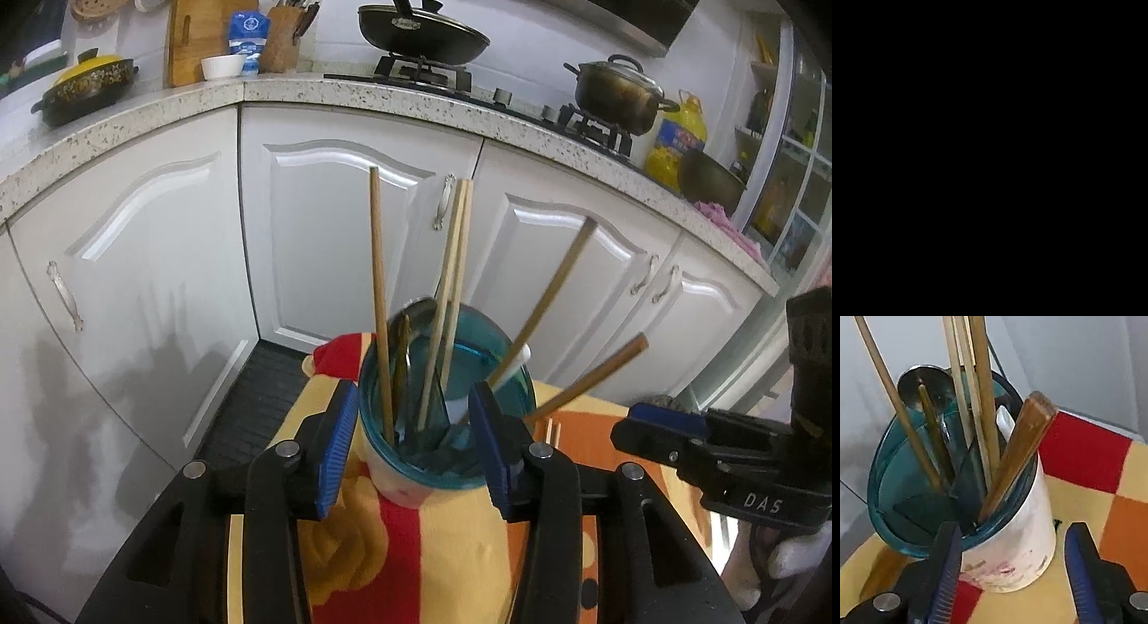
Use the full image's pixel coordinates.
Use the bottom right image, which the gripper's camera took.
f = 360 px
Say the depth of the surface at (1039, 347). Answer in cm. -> Approx. 73.7 cm.
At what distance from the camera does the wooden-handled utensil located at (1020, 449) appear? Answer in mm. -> Approx. 129 mm.
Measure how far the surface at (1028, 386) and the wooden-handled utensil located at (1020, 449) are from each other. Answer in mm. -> Approx. 796 mm.
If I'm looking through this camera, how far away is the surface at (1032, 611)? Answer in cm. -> Approx. 27.0 cm.
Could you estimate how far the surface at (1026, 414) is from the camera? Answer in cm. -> Approx. 11.2 cm.
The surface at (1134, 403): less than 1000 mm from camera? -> Yes.
